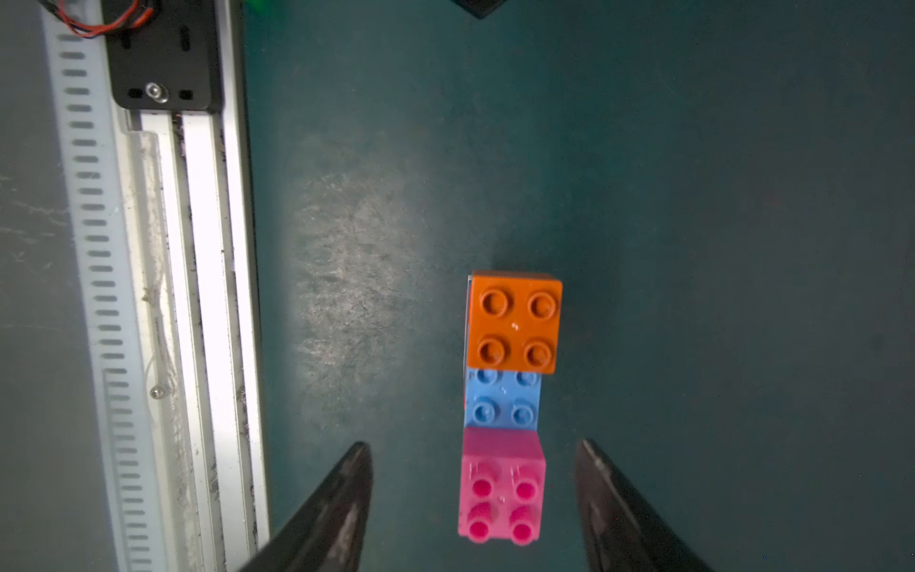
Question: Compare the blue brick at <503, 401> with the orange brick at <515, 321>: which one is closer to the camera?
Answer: Looks like the orange brick.

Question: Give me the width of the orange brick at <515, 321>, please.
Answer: Looks like 3.2 centimeters.

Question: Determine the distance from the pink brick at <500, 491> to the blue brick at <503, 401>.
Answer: Around 3.1 centimeters, point to point.

